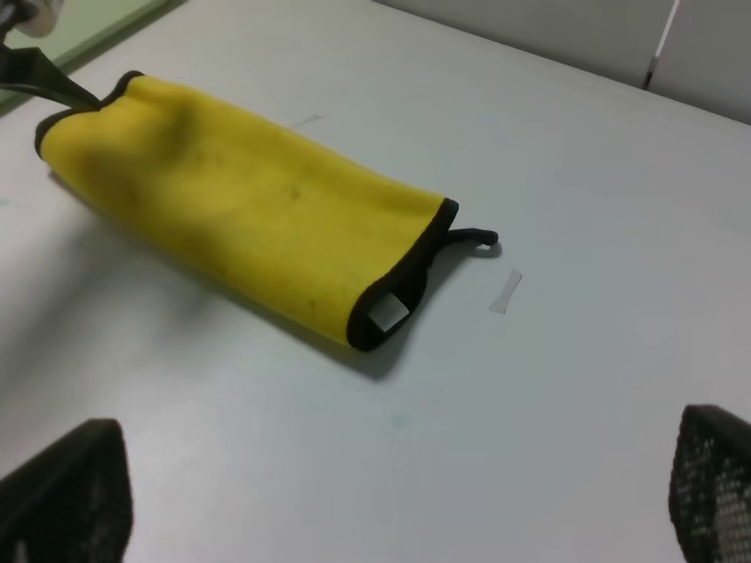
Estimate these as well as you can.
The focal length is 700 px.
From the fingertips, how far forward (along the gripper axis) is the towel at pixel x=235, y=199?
36.9cm

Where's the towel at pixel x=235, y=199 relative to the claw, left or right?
left

